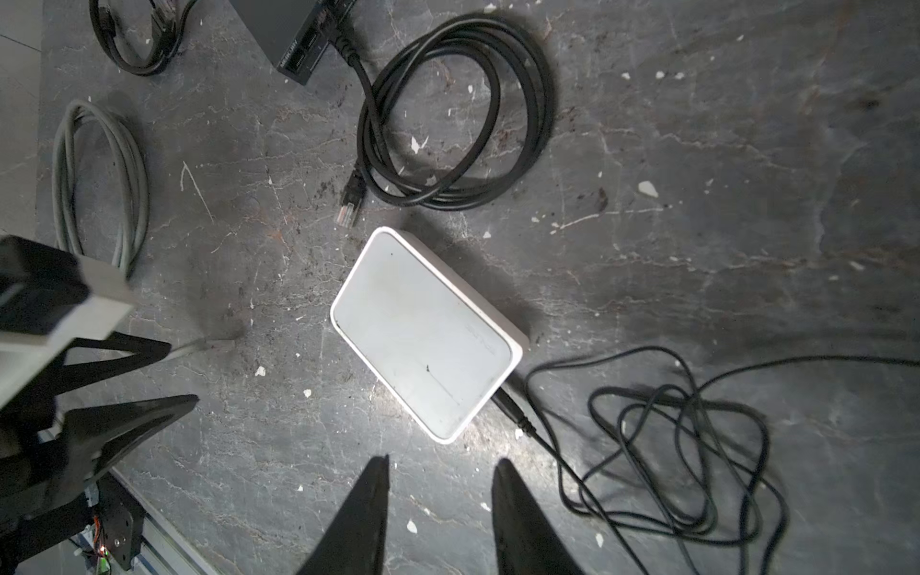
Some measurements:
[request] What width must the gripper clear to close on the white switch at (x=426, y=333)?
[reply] 7.3 centimetres.
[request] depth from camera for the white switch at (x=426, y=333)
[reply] 17.3 centimetres.
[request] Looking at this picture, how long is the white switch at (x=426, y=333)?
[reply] 10.3 centimetres.
